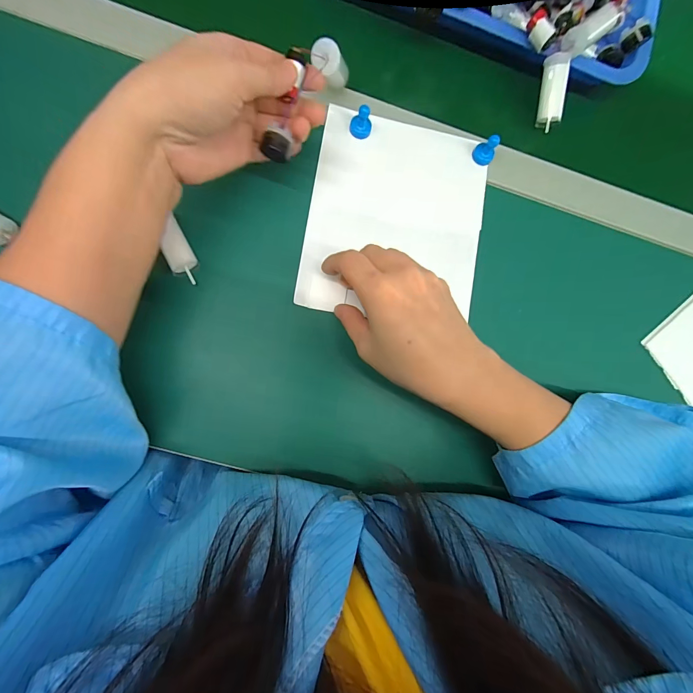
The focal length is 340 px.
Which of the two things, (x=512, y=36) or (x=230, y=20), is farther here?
(x=230, y=20)

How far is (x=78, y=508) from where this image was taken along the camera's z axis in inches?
8.21

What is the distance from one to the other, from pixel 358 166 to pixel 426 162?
0.064 metres

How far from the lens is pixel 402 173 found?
31.2 centimetres

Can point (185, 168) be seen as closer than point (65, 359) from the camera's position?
No

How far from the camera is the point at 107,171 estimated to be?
0.574 feet

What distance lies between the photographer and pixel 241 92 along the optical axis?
20.0cm

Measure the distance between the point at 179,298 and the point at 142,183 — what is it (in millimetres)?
94

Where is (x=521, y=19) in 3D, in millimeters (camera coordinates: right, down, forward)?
(157, -293, 309)

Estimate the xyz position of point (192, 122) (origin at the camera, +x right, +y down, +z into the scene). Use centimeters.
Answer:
(-8.4, -12.2, 18.8)

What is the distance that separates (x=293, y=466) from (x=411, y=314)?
6.33 inches

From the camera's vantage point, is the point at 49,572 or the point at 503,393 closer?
the point at 49,572

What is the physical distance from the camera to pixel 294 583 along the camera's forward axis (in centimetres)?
17.4

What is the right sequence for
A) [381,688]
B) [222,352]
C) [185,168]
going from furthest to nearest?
[222,352]
[185,168]
[381,688]

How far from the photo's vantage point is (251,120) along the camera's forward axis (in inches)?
9.45

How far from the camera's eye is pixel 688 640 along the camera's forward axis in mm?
145

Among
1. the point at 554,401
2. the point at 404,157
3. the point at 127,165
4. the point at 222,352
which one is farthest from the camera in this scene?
the point at 404,157

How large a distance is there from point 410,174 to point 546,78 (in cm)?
14.7

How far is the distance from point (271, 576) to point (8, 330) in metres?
0.178

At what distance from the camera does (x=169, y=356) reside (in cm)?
26.5

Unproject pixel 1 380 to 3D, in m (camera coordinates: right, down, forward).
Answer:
(-0.167, 0.016, 0.166)

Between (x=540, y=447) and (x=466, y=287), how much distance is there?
145mm

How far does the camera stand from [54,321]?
17.7 cm
